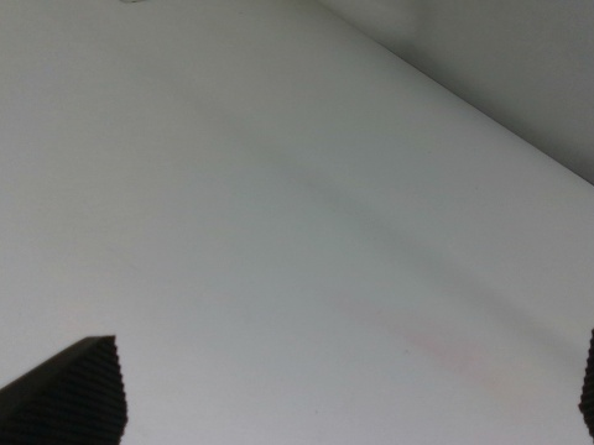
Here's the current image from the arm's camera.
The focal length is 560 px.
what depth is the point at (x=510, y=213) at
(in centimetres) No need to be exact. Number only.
49
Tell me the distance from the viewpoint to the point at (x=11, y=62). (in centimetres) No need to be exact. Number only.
45
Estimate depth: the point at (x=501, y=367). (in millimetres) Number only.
394
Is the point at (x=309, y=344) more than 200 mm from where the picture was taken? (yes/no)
yes
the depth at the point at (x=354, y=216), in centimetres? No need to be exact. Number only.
45
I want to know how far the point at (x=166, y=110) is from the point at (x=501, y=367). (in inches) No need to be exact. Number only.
13
